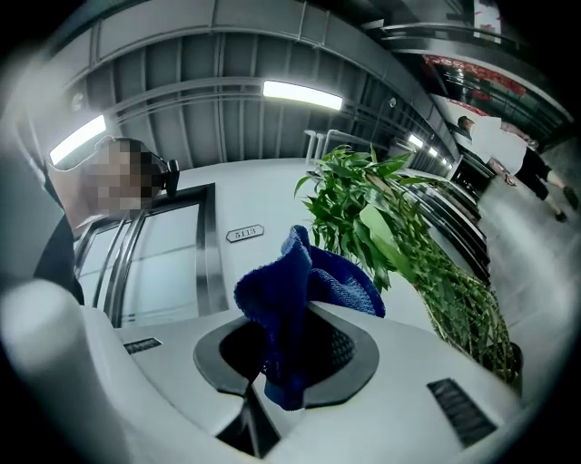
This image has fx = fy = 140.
Not the pixel distance, the real one: how far is the spot at (300, 207) from the spot at (206, 115)? [inches] Answer in a sentence.
Answer: The vector from the spot at (300, 207) to the spot at (206, 115) has a length of 69.3 inches.
How far does the spot at (282, 104) lie from the point of view of this shot? [inches] Answer in a sentence.
Answer: Relative to the camera, the spot at (282, 104) sits at a depth of 60.9 inches.
Could you estimate how far the spot at (324, 227) is from the camera? [inches] Answer in a sentence.
Answer: Looking through the camera, the spot at (324, 227) is about 29.0 inches away.
Find the distance between the spot at (206, 115) and the camera. [inches] Answer in a sentence.
Answer: The spot at (206, 115) lies at roughly 51.0 inches from the camera.
I'd like to know the distance between the spot at (324, 227) and the spot at (361, 159). [inches] Answer in a sentence.
Answer: The distance of the spot at (324, 227) from the spot at (361, 159) is about 15.0 inches.
Who is nearer to the camera, the spot at (233, 188) or the spot at (361, 159)? Answer in a sentence.
Answer: Of the two, the spot at (233, 188) and the spot at (361, 159), the one nearest the camera is the spot at (361, 159).
Could you work out the distance between the spot at (233, 188) and the spot at (282, 104)? [inches] Answer in a sentence.
Answer: Measured point to point, the spot at (233, 188) and the spot at (282, 104) are 58.0 inches apart.
what is distance of the spot at (209, 195) to the camera
[inches] Answer in a sentence.
Answer: From where the picture was taken, the spot at (209, 195) is about 46.8 inches away.
